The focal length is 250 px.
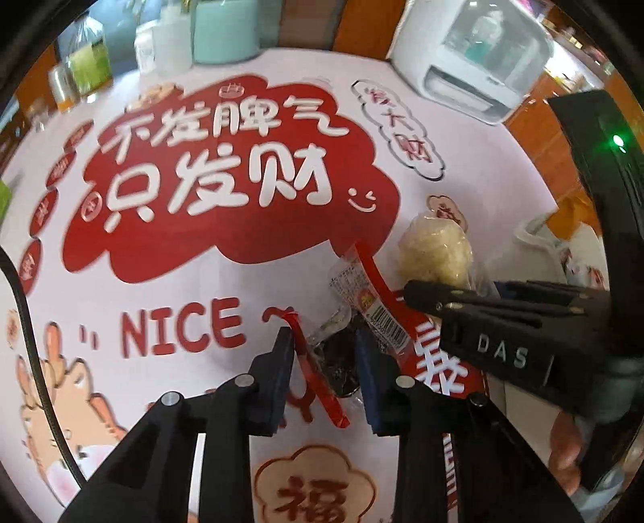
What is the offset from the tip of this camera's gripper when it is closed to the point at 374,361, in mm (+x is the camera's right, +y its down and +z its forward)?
(21, -1, -41)

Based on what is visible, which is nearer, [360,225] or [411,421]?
[411,421]

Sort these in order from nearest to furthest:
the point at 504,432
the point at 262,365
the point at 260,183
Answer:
the point at 504,432
the point at 262,365
the point at 260,183

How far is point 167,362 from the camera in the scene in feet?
0.419

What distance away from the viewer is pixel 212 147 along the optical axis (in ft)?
0.638

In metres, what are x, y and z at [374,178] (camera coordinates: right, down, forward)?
(0.051, -0.087, 0.215)

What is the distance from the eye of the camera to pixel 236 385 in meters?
0.074

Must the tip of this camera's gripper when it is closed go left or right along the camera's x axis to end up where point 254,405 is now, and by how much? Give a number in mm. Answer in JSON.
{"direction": "left", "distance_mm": 21}

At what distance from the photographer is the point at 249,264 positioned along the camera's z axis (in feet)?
0.533

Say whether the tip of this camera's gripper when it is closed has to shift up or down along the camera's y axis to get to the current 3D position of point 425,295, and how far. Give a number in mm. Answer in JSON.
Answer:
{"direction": "up", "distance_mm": 22}

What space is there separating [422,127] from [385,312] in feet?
0.921

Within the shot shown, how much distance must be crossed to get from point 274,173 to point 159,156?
118 mm

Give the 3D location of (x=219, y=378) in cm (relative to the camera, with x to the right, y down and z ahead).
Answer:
(-6.1, 6.5, 13.2)

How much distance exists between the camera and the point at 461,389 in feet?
0.520

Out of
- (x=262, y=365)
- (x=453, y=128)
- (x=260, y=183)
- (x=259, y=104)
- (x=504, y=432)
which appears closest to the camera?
(x=504, y=432)

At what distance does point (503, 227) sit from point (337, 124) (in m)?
0.233

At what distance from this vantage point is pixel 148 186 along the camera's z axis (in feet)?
0.549

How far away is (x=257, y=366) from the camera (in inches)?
3.53

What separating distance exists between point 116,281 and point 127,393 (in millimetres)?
81

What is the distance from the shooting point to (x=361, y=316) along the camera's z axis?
0.465 feet

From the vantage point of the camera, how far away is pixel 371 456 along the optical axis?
130 mm

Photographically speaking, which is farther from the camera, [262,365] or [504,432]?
[262,365]

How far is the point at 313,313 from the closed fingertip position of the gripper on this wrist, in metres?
0.031

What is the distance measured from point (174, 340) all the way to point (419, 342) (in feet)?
0.552

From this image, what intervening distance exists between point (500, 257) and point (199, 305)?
0.239 m

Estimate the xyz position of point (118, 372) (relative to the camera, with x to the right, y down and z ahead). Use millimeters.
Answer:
(-136, 67, 115)

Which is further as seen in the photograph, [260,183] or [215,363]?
[260,183]
